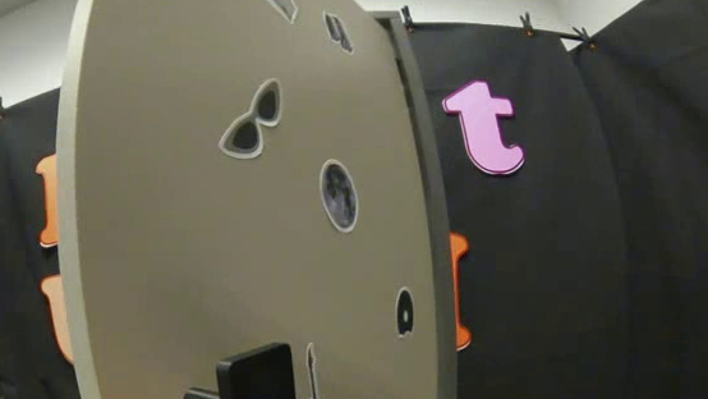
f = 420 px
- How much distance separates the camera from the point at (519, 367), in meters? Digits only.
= 0.909
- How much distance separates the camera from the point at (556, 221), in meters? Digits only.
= 0.999
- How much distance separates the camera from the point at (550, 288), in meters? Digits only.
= 0.958
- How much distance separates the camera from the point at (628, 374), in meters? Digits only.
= 0.899
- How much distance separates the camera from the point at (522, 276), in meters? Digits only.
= 0.964
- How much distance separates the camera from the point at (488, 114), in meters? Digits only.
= 1.062
